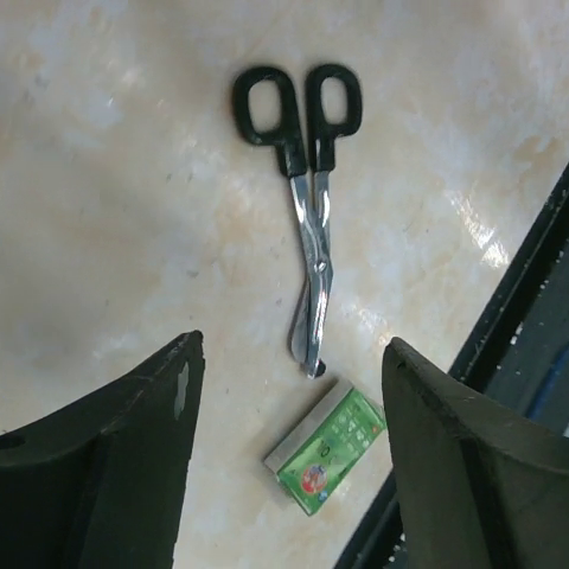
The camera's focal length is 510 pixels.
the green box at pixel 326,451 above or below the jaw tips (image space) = below
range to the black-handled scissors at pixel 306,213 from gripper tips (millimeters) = 105
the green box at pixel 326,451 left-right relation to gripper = right
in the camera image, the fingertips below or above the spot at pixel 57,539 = above
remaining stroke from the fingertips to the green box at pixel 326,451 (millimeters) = 17
